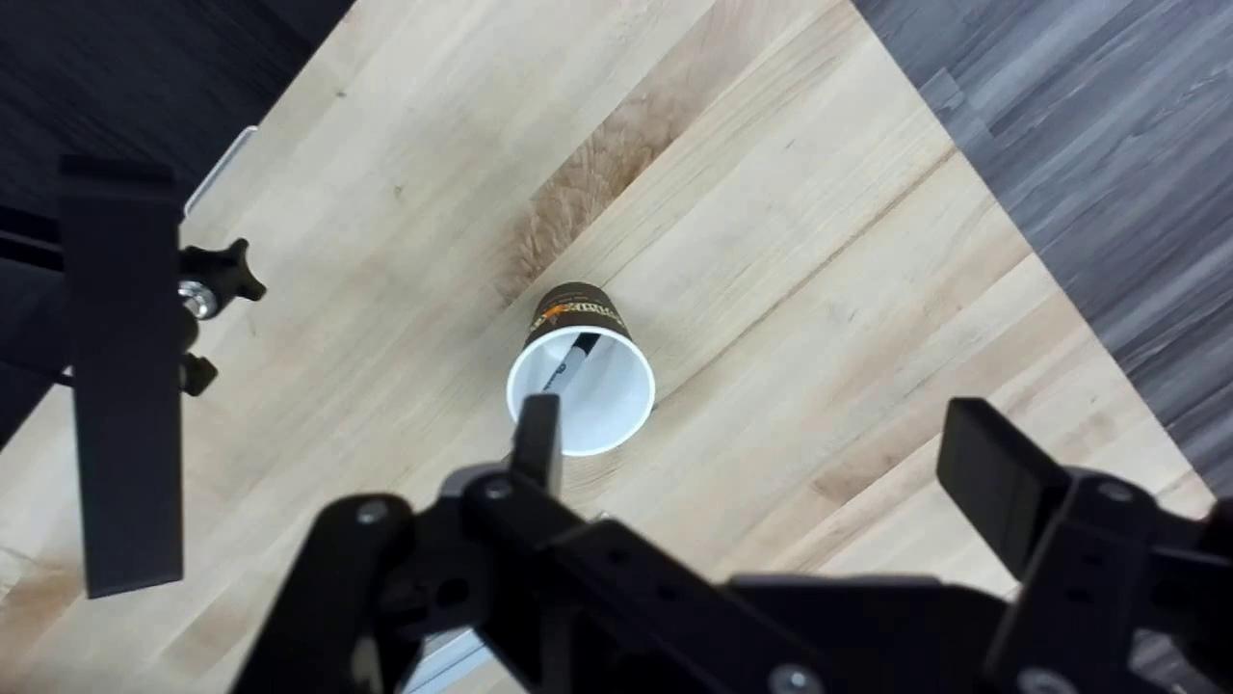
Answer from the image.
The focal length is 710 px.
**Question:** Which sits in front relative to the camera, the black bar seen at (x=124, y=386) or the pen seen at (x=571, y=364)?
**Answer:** Going with the black bar.

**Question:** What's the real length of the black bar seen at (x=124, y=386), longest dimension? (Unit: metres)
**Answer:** My estimate is 0.167 metres.

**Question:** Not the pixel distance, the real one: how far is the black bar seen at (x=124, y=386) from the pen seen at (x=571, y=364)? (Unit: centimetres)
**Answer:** About 24.9 centimetres, straight-line.

